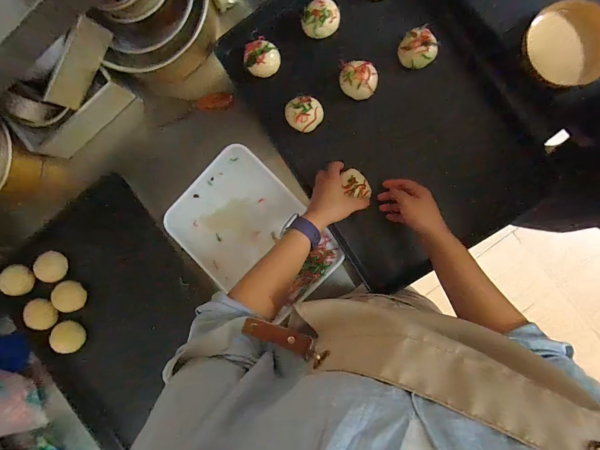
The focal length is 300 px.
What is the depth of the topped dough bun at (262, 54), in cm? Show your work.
Edge pixels: (261, 36), (261, 78)
Physical size ≈ 8.0 cm
Apparent size = 78 − 36 = 42 px
Distance from the camera = focal length × physical size ÷ apparent size = 300 × 8.0 ÷ 42 = 57.1 cm
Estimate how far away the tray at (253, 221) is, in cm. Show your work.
Edge pixels: (197, 177), (309, 295)
Physical size ≈ 32.7 cm
Apparent size = √((309 − 197)² + (295 − 177)²) = 163 px
Distance from the camera = focal length × physical size ÷ apparent size = 300 × 32.7 ÷ 163 = 60.2 cm
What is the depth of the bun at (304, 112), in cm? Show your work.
Edge pixels: (284, 113), (324, 113)
Physical size ≈ 7.5 cm
Apparent size = 324 − 284 = 40 px
Distance from the camera = focal length × physical size ÷ apparent size = 300 × 7.5 ÷ 40 = 56.2 cm
